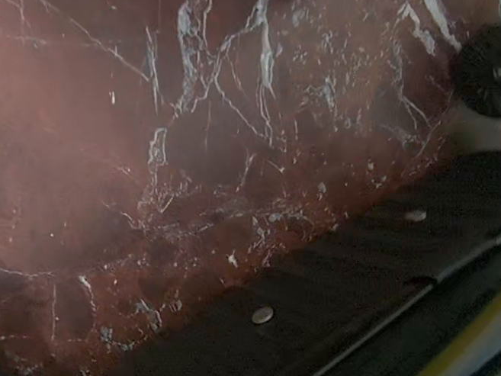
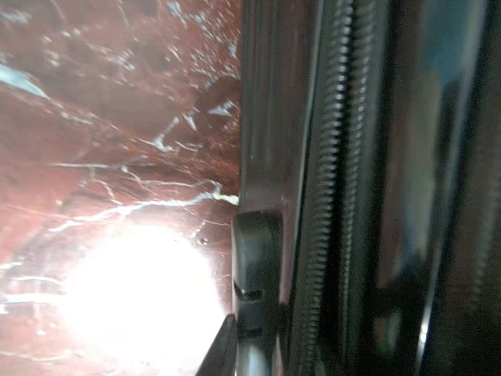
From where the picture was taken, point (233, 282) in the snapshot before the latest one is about 27.8cm away.
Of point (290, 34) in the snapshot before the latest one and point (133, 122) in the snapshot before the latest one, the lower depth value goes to point (133, 122) in the snapshot before the latest one.
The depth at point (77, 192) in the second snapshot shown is 13.4cm.
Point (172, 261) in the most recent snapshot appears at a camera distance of 16.1cm.
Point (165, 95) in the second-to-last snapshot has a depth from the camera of 24.6cm.
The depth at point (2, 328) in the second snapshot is 13.2cm.
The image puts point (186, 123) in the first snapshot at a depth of 25.4cm.
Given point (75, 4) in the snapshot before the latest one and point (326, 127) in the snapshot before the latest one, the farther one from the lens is point (326, 127) in the snapshot before the latest one.
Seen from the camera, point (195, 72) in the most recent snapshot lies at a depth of 14.6cm.
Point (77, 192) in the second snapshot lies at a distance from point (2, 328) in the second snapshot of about 7.5cm.
